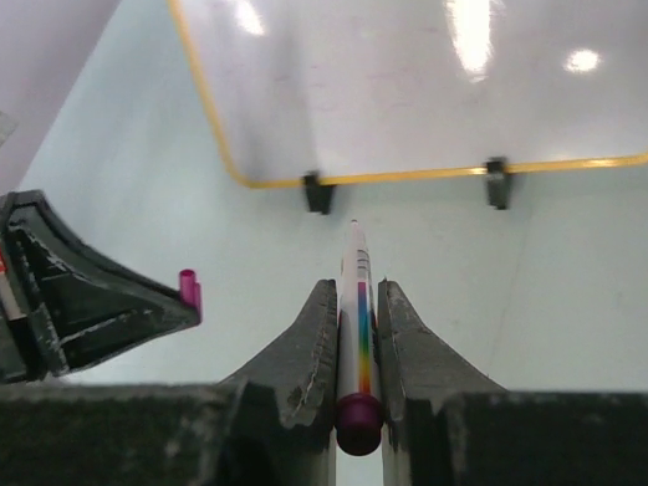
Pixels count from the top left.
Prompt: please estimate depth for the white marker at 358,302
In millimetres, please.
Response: 126 millimetres.

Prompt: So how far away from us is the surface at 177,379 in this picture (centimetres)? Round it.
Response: 49 centimetres.

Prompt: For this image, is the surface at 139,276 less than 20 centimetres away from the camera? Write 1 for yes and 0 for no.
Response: 0

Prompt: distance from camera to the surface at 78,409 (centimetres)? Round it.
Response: 4 centimetres.

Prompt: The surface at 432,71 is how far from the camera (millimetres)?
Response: 355 millimetres.

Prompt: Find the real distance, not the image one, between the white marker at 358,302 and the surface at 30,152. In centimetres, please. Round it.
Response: 83 centimetres.

